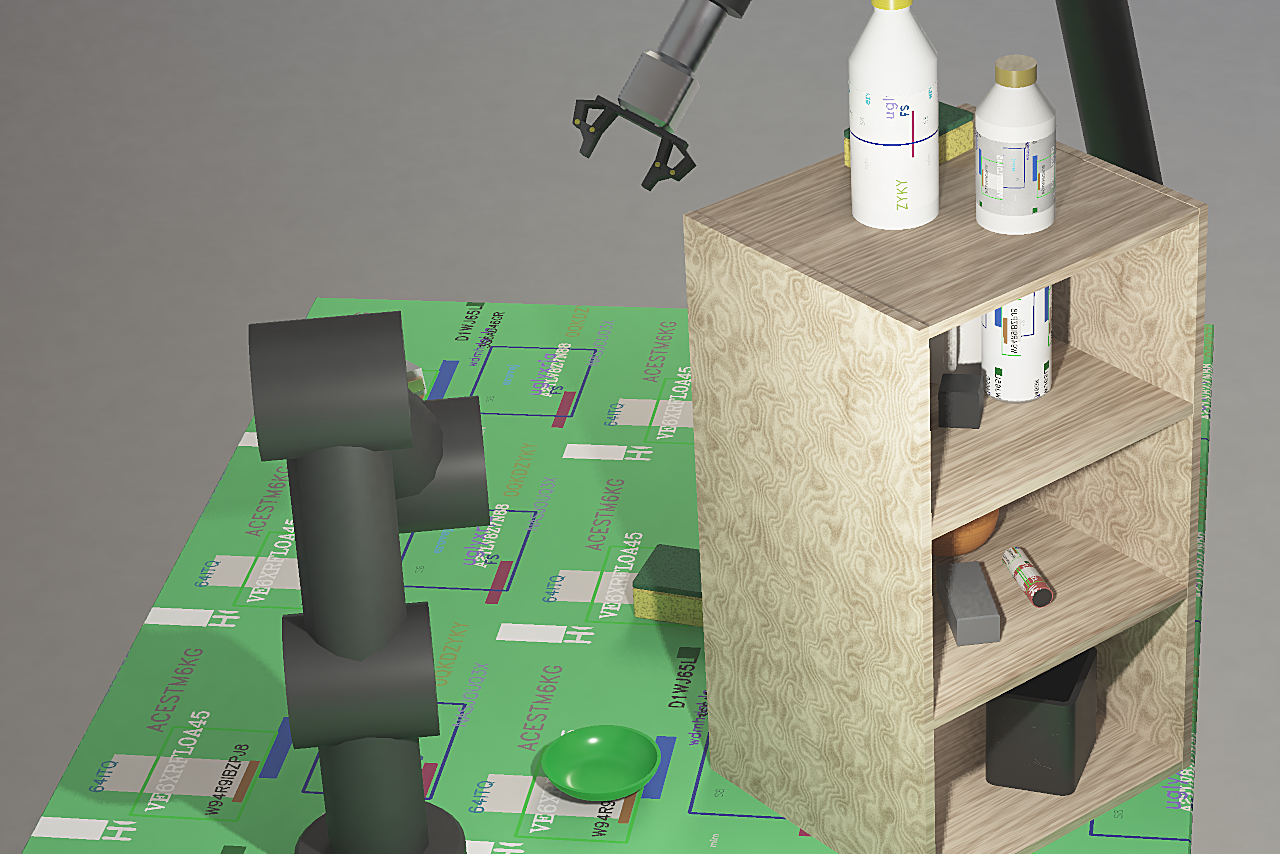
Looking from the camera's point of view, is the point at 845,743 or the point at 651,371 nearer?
the point at 845,743

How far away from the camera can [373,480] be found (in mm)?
2545

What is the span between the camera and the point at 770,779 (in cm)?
277.4

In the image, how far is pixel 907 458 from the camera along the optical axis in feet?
8.129

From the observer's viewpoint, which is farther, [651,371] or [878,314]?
[651,371]

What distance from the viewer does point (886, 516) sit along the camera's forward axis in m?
2.523

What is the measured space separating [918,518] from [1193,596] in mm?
341

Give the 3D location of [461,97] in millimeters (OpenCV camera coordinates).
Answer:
(-320, -590, 6226)

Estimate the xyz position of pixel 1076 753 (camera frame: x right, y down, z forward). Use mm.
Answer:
(346, 259, 2759)

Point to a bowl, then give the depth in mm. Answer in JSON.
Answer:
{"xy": [601, 762], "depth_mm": 2850}

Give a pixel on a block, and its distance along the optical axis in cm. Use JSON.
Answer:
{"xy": [968, 603], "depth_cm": 267.1}

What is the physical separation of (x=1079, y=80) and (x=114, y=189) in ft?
10.063

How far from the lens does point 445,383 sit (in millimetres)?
3446

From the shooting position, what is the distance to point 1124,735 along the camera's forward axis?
2.837 meters

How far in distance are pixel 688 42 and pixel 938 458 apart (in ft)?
1.859

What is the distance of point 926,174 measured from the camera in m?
2.545

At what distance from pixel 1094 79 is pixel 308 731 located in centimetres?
103.0

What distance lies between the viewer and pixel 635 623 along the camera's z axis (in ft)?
9.976

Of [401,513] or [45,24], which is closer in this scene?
[401,513]
